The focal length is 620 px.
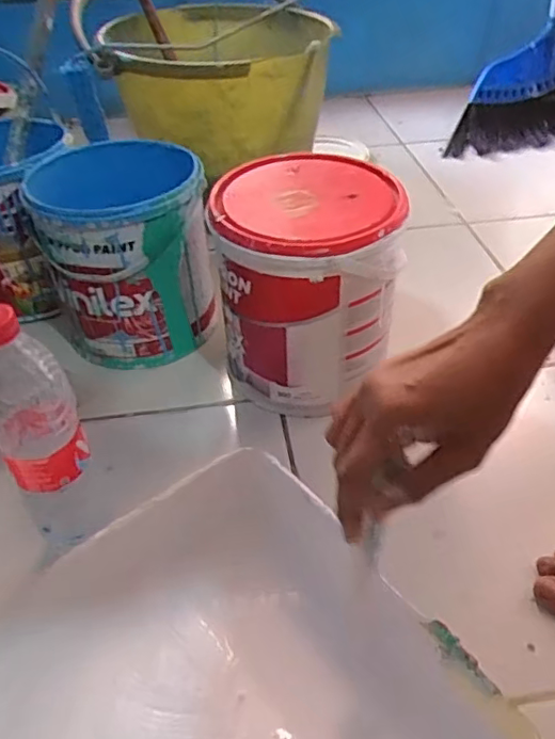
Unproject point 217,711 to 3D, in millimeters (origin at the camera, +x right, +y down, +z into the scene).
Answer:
(-39, 220, 395)

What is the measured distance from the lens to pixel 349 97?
131.5 centimetres

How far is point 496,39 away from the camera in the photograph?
1.45 meters

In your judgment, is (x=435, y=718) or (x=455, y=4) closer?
(x=435, y=718)

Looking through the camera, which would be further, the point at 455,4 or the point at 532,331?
the point at 455,4

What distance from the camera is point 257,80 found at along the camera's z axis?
708 mm

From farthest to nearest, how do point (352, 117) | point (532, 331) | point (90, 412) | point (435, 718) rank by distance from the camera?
point (352, 117) → point (90, 412) → point (435, 718) → point (532, 331)

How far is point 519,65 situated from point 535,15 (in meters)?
0.42

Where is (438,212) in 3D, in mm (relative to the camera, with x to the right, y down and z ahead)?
(241, -235, 926)

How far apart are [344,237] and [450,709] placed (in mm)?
344

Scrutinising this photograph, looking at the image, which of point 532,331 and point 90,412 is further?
point 90,412

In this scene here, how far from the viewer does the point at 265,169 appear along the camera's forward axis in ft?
1.96

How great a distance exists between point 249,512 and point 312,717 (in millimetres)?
143

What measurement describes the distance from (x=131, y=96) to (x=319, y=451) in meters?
0.52

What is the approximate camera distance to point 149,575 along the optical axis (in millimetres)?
444

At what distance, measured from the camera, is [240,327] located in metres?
0.59

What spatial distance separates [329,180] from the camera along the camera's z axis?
58.2 cm

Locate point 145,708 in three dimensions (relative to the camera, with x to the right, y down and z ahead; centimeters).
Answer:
(-8.4, 21.6, 39.1)

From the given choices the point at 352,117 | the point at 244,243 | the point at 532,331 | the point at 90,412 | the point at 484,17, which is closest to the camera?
the point at 532,331

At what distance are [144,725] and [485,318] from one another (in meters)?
0.32

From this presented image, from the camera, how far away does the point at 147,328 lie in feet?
2.15

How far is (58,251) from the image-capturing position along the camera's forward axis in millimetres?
604

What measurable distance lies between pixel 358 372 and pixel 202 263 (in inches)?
8.13
